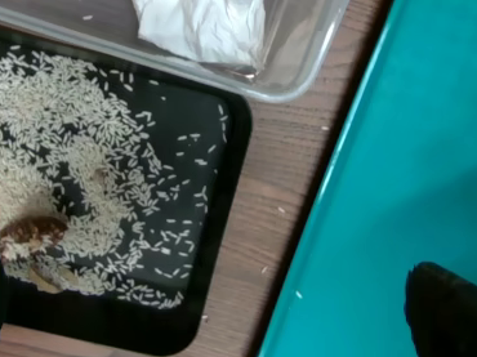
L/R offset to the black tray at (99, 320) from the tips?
0.082 m left to line up with the black tray at (99, 320).
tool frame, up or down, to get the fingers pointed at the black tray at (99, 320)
In gripper coordinates, the vertical direction toward the black tray at (99, 320) is down.
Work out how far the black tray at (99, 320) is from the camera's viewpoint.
Around 0.315 m.
